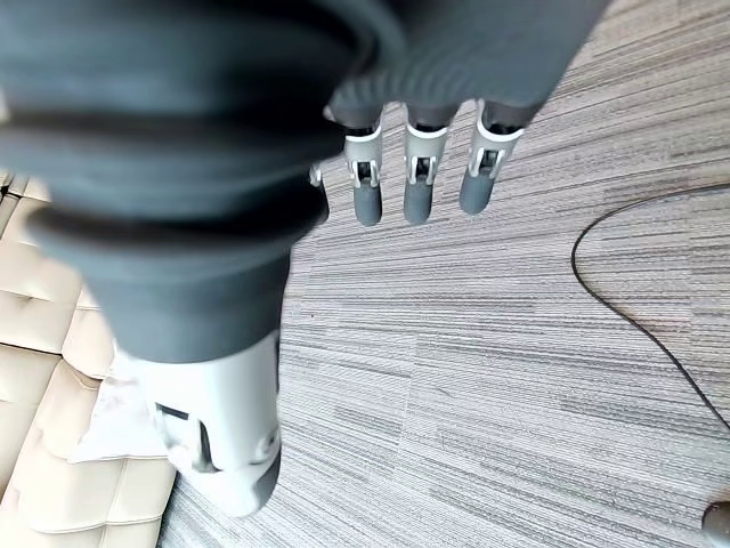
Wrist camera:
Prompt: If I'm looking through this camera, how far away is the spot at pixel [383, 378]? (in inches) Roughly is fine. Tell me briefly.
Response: Close to 32 in.

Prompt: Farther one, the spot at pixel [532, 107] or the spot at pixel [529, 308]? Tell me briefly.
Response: I'd go with the spot at pixel [529, 308].

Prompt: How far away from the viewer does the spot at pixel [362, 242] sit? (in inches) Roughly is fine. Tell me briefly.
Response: The depth is 39 in.

